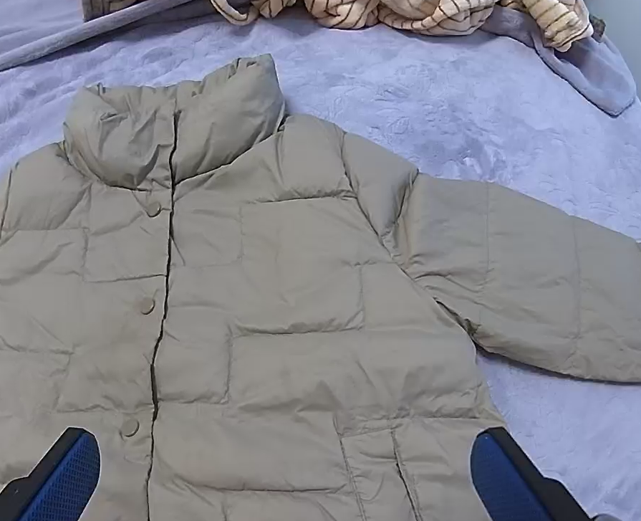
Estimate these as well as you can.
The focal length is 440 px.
camera to the spot at (172, 72) distance pls
0.516 m.
Which is the more distant of the spot at (343, 469) and the spot at (367, 169)?
The spot at (367, 169).
Please tell me the depth of the spot at (85, 364) as seen from the camera.
0.309 m.
